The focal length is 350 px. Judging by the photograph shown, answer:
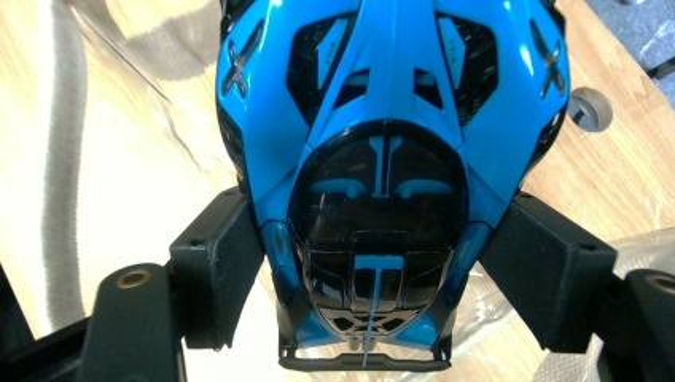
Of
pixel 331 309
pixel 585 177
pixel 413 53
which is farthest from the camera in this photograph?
pixel 585 177

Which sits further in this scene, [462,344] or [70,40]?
[70,40]

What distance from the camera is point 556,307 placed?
69 mm

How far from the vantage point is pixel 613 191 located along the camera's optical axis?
1.086 ft

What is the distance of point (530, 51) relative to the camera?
6.4 cm

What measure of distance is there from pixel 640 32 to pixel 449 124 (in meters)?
1.695

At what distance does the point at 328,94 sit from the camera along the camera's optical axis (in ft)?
0.219

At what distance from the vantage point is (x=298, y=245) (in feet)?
0.268

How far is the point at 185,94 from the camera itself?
0.311m

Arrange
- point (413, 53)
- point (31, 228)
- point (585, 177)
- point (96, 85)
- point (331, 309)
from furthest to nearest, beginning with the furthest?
point (585, 177), point (96, 85), point (31, 228), point (331, 309), point (413, 53)

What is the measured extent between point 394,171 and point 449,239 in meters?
0.022

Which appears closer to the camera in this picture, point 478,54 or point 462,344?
point 478,54

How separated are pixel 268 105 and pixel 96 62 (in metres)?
0.332

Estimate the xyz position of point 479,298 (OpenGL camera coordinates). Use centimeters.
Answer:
(12.1, -9.1, -29.2)

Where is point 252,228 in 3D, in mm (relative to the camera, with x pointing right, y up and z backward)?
(-21, -9, -86)

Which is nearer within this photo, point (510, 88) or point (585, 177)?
point (510, 88)

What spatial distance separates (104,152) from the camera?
0.957ft

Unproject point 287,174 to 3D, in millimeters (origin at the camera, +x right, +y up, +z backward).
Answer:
(-11, 4, -75)

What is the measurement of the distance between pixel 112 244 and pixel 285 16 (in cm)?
28.2

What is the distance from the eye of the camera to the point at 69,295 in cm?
26.2

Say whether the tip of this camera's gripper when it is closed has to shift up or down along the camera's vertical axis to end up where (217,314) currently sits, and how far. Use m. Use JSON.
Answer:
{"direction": "down", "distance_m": 0.018}

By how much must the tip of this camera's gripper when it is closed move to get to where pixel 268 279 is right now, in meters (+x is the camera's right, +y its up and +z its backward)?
(-0.064, -0.065, -0.168)

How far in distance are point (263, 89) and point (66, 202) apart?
29.6 centimetres

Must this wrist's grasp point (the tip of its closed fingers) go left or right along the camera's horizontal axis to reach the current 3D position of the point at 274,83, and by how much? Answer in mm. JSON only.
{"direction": "left", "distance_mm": 21}

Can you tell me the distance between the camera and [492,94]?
67 mm

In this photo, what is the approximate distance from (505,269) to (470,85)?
0.155 ft

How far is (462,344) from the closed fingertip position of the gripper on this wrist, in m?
0.228
